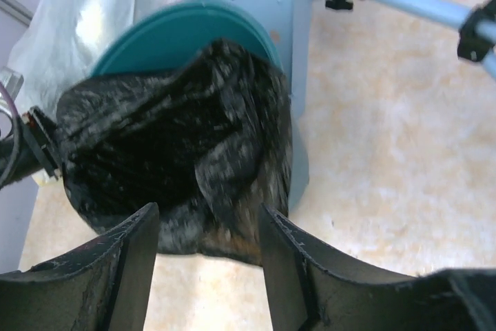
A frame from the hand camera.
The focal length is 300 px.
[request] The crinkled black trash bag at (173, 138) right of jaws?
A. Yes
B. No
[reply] B.
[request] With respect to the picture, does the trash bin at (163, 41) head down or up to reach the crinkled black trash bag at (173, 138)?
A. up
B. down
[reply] B.
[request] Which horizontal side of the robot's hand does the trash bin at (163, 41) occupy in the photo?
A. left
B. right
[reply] A.
